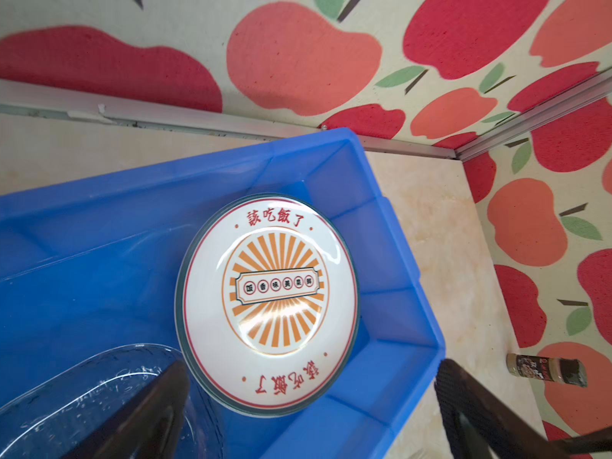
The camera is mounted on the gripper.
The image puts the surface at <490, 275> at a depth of 55.2 cm.
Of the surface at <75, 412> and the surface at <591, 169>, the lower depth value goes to the surface at <75, 412>.
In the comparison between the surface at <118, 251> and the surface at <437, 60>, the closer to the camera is the surface at <118, 251>.
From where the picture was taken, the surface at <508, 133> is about 55.6 cm away.
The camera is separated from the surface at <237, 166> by 19.1 cm.
